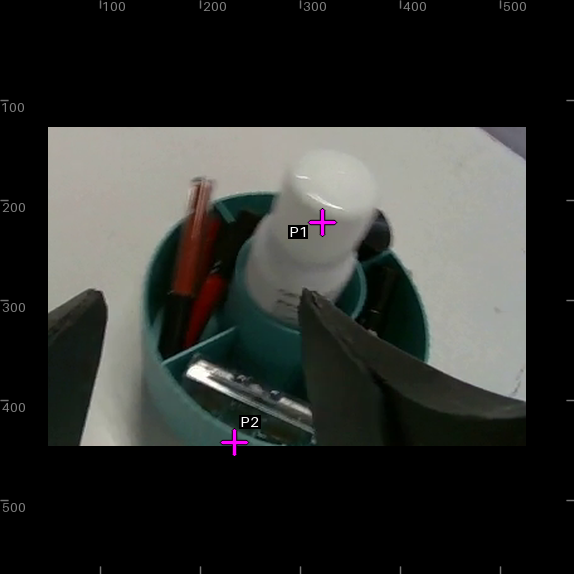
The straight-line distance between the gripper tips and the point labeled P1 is 5.8 centimeters.
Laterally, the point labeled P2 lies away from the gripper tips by 1.2 centimeters to the right.
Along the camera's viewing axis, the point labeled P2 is 22.5 centimeters out.
